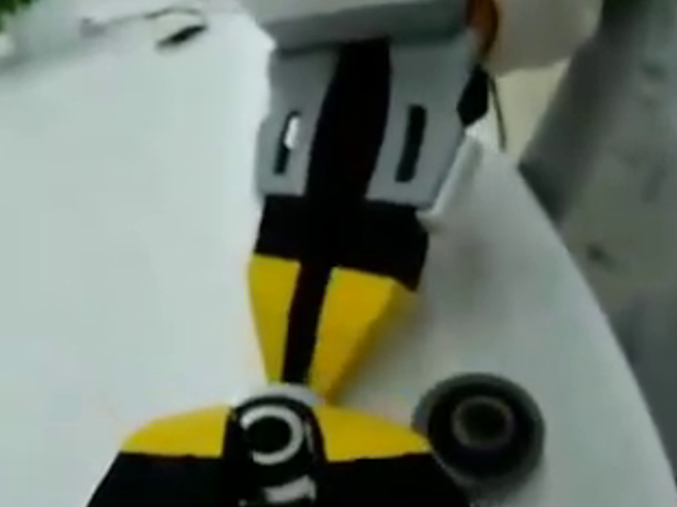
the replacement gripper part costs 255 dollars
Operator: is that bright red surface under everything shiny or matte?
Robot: it's white, not red
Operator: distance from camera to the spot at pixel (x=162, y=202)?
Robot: about 0.25 m
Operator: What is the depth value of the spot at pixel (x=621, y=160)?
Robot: about 0.23 m
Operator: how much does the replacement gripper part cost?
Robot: it costs 255 dollars.
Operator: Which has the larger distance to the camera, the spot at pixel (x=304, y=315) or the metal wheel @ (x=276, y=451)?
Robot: the spot at pixel (x=304, y=315)
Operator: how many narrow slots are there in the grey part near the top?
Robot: two
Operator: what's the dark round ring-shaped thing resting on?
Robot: the table top
